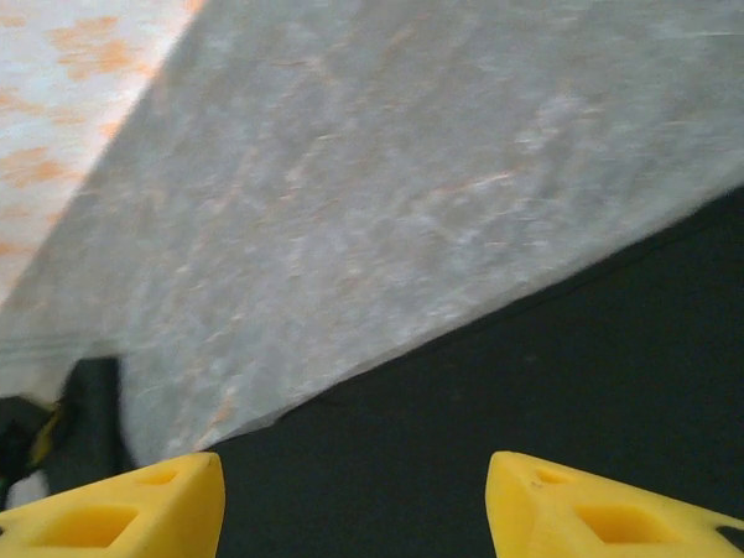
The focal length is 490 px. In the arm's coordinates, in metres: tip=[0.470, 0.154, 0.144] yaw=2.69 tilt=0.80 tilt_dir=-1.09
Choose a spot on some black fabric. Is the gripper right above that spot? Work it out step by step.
Black fabric: pixel (608, 374)
Going straight down, the gripper lands at: (554, 381)
Offset right in the picture ≈ 0.019 m
Offset up in the picture ≈ 0.005 m
Picture right, in the arm's axes = (cos(yaw), sin(yaw)) = (cos(2.69), sin(2.69)) = (-0.900, 0.436)
Picture up, in the arm's axes = (-sin(yaw), cos(yaw)) = (-0.436, -0.900)
Move = offset right * picture right + offset up * picture up = 0.019 * (-0.900, 0.436) + 0.005 * (-0.436, -0.900) = (-0.019, 0.004) m
Target = tip + move = (0.470, 0.154) + (-0.019, 0.004) = (0.451, 0.158) m
Length of the move = sqrt((-0.019)^2 + 0.004^2) = 0.019 m
Lined up (within 0.02 m)? 0.019 < 0.02, so yes
